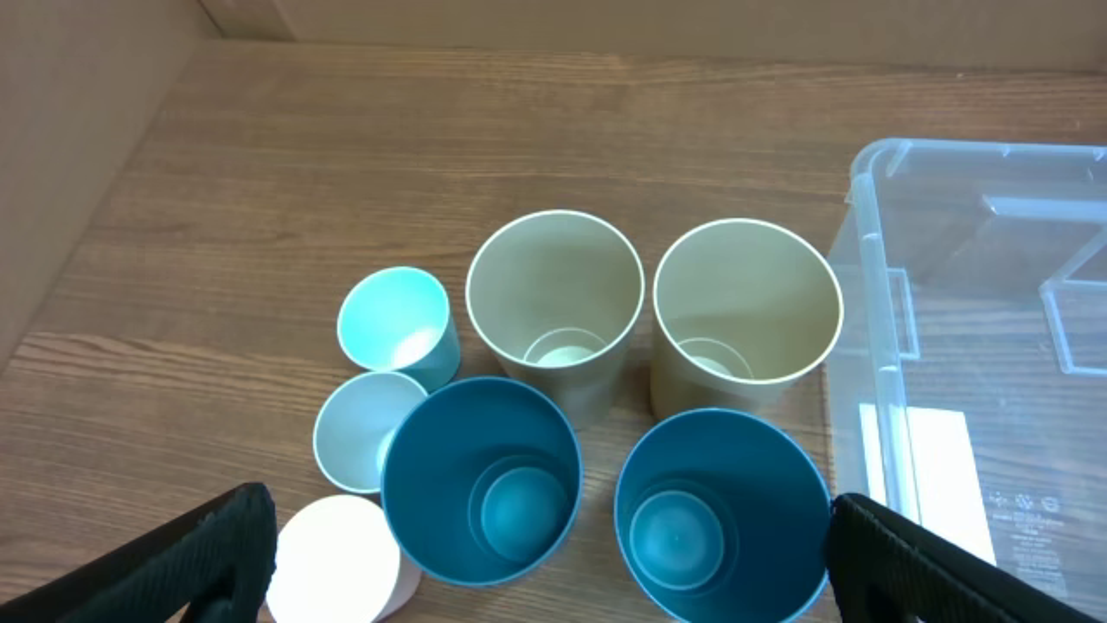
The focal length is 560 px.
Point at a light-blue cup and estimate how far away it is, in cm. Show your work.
Position in the image: (398, 334)
Edge pixels: (345, 302), (457, 341)
Size in the image = √((457 − 345)² + (341 − 302)²) = 119 px
True size ≈ 8.2 cm
Depth = focal length × true size / size in the image = 560 × 8.2 / 119 = 38.6 cm
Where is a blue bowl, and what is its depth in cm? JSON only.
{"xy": [481, 478], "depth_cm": 37.0}
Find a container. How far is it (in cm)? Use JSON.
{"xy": [966, 362], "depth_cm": 41.8}
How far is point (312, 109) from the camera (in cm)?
58.8
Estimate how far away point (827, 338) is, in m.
0.27
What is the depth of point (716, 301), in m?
0.37
